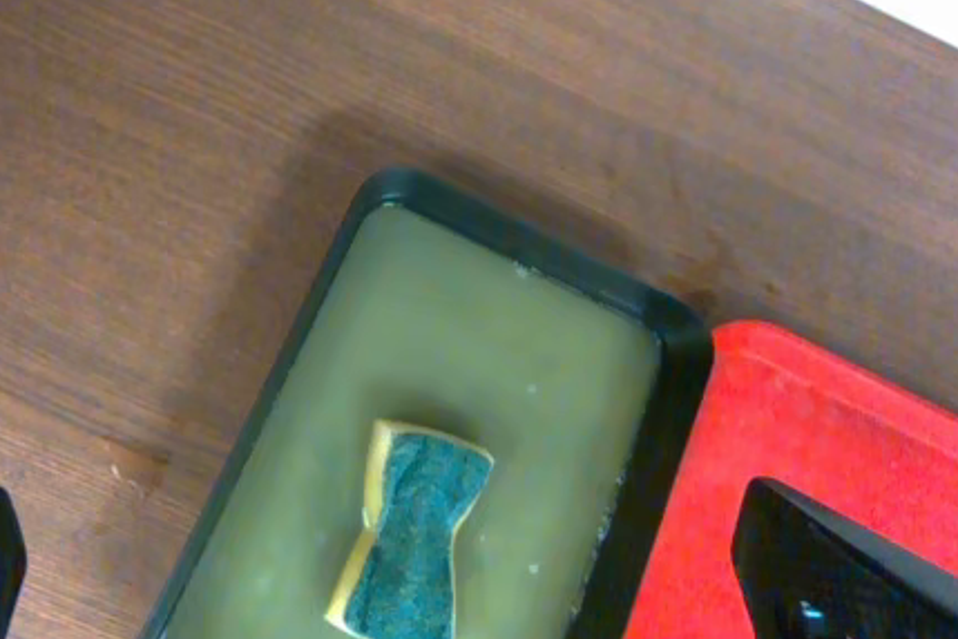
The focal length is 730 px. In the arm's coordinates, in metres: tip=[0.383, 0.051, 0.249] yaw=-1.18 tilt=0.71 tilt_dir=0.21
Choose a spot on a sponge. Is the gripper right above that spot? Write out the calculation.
Sponge: at (429, 470)
Spot straight below the gripper: (295, 465)
Gap right in the picture ~ 0.059 m
Gap up in the picture ~ -0.001 m
Picture right, in the arm's axes = (cos(yaw), sin(yaw)) = (cos(-1.18), sin(-1.18)) = (0.381, -0.925)
Picture up, in the arm's axes = (-sin(yaw), cos(yaw)) = (0.925, 0.381)
Move = gap right * picture right + gap up * picture up = 0.059 * (0.381, -0.925) + (-0.001) * (0.925, 0.381) = (0.022, -0.055) m
Goal = tip + move = (0.383, 0.051) + (0.022, -0.055) = (0.405, -0.004) m
Distance to move = sqrt(0.022**2 + (-0.055)**2) = 0.059 m
Lined up (within 0.02 m)? 0.059 >= 0.02, so no
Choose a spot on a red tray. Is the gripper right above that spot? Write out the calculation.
Red tray: at (807, 423)
Spot straight below the gripper: (295, 465)
Gap right in the picture ~ 0.273 m
Gap up in the picture ~ 0.022 m
Picture right, in the arm's axes = (cos(yaw), sin(yaw)) = (cos(-1.18), sin(-1.18)) = (0.381, -0.925)
Picture up, in the arm's axes = (-sin(yaw), cos(yaw)) = (0.925, 0.381)
Move = gap right * picture right + gap up * picture up = 0.273 * (0.381, -0.925) + 0.022 * (0.925, 0.381) = (0.124, -0.244) m
Goal = tip + move = (0.383, 0.051) + (0.124, -0.244) = (0.507, -0.193) m
Distance to move = sqrt(0.124**2 + (-0.244)**2) = 0.274 m
Lined up (within 0.02 m)? 0.274 >= 0.02, so no
